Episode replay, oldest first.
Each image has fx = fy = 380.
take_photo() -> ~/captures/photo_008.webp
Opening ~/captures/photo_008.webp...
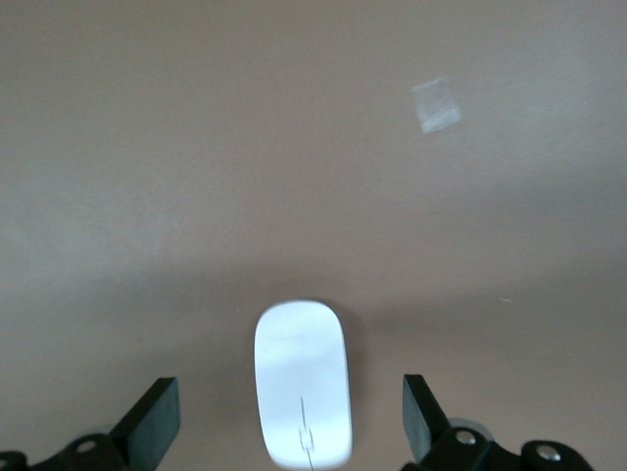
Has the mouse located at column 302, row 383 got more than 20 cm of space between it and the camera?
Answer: Yes
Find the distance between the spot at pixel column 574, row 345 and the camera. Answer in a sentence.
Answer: The spot at pixel column 574, row 345 sits about 24.9 cm away.
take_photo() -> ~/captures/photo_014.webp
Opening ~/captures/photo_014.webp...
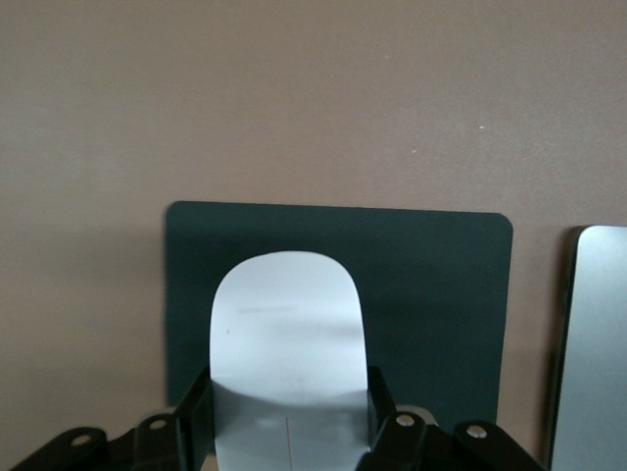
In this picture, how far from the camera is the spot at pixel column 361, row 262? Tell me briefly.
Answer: Close to 22.4 cm.
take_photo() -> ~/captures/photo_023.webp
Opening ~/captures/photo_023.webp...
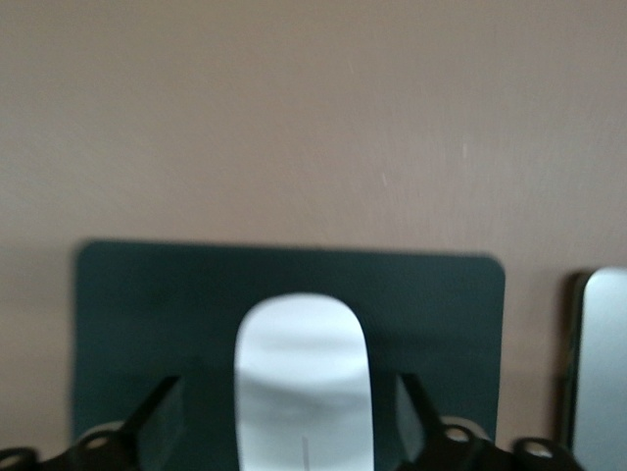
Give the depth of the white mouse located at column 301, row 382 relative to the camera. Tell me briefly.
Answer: Around 17.7 cm.
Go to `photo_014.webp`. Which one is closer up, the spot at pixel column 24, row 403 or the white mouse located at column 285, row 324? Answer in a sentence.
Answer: That would be the white mouse located at column 285, row 324.
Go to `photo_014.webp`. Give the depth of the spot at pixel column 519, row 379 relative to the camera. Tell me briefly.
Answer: 22.6 cm.
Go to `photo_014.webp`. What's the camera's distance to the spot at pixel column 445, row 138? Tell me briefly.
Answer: Somewhere near 21.3 cm.
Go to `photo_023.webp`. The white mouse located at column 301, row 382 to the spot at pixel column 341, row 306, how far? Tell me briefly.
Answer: Close to 4.0 cm.
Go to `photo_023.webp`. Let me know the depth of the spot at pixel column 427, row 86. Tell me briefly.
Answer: Close to 17.5 cm.
